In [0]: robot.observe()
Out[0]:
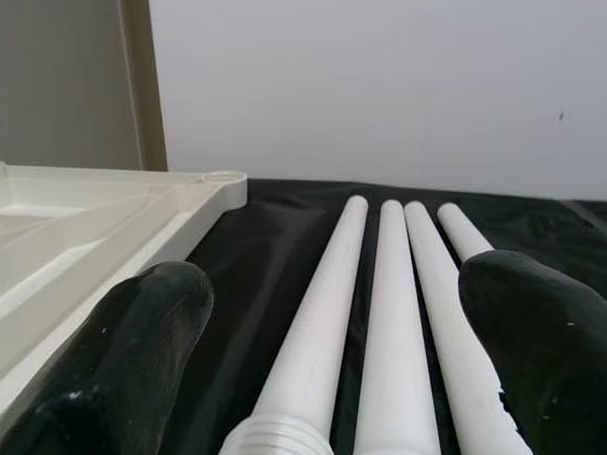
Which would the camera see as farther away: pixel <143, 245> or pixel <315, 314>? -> pixel <143, 245>
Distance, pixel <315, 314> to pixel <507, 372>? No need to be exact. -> 7 inches
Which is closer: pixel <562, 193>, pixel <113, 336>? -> pixel <113, 336>
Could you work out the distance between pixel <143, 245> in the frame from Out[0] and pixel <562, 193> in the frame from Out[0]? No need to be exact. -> 21 inches
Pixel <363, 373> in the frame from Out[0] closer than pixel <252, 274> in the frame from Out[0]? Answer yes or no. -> yes
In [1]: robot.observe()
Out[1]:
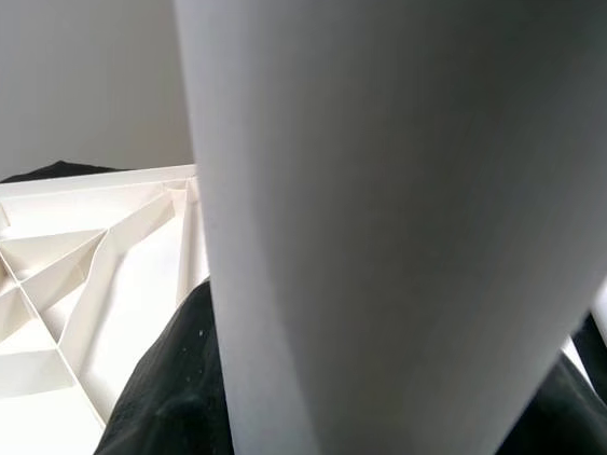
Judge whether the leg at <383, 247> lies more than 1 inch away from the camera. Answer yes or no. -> yes
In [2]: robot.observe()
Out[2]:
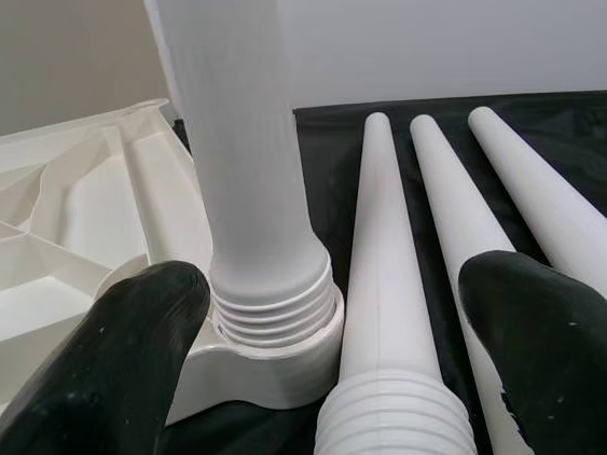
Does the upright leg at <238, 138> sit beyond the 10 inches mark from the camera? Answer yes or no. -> no
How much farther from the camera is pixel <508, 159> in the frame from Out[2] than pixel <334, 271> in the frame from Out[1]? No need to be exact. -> 10 inches
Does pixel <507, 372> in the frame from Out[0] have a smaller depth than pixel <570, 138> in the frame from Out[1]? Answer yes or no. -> no
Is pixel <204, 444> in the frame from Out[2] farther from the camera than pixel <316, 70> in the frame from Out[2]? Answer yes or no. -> no
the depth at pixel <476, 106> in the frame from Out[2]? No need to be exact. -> 20 inches
